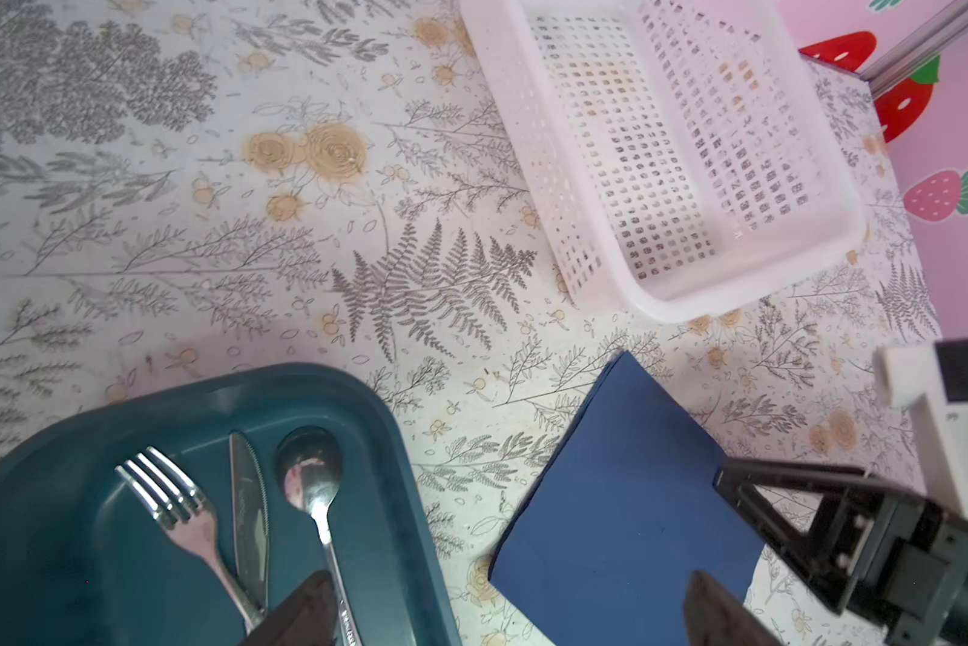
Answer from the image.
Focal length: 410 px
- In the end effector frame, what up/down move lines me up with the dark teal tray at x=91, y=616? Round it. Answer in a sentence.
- Jog 10 centimetres down.
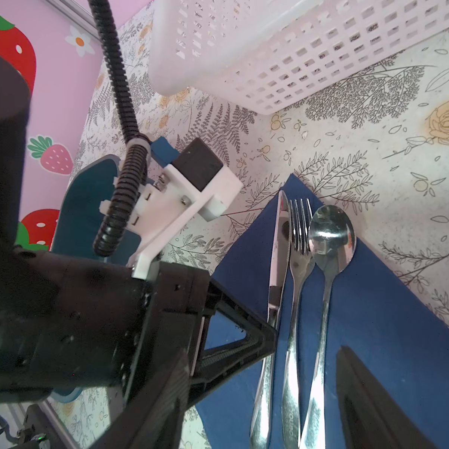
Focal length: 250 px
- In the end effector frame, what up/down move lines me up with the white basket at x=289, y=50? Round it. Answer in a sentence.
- Jog 10 centimetres up.
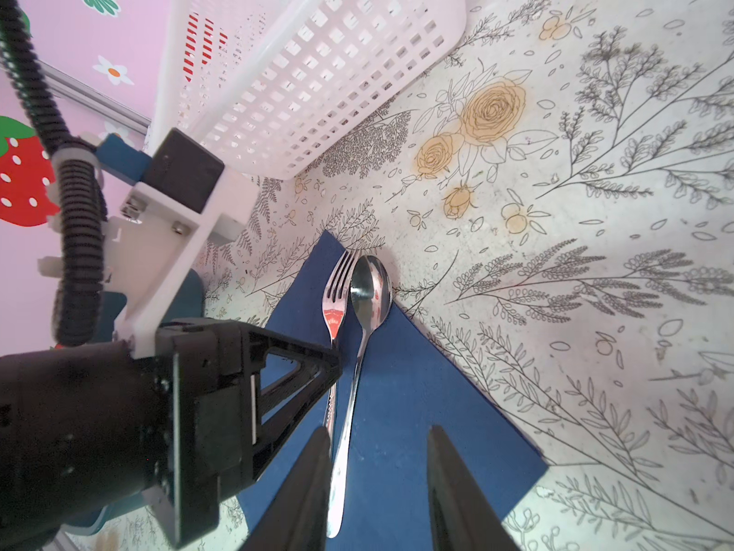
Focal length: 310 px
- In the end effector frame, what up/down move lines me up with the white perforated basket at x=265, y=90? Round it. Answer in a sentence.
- Jog 9 centimetres up.
